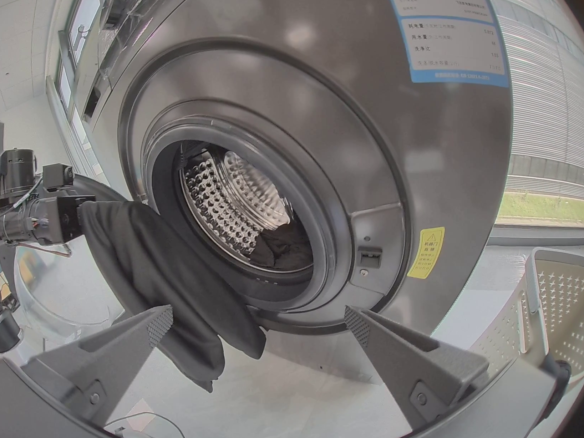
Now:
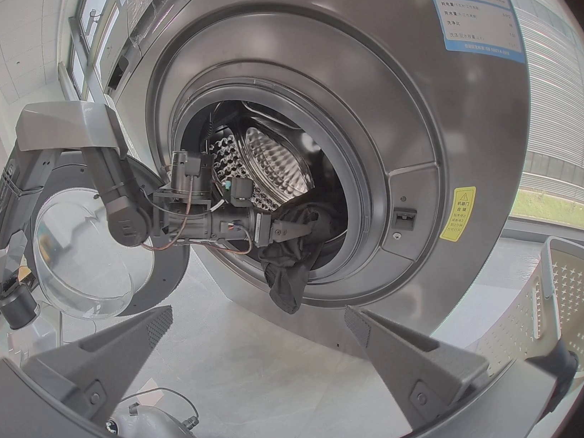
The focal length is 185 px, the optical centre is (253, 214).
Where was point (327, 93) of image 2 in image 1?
[284, 135]
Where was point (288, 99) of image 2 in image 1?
[245, 141]
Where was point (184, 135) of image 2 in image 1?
[155, 167]
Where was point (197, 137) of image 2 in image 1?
[169, 166]
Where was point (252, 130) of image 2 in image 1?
[231, 154]
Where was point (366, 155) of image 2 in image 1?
[326, 197]
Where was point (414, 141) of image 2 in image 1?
[377, 182]
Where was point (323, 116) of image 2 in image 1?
[280, 159]
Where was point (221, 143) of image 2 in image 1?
[199, 168]
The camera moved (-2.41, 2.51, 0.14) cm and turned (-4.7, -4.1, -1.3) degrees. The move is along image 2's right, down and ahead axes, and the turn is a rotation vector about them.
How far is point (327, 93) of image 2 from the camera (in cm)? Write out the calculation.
Same point in image 1: (284, 135)
Lens distortion: too large to triangulate
Depth: about 12.5 cm
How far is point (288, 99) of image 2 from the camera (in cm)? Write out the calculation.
Same point in image 1: (245, 141)
Lens distortion: too large to triangulate
Depth: about 14.3 cm
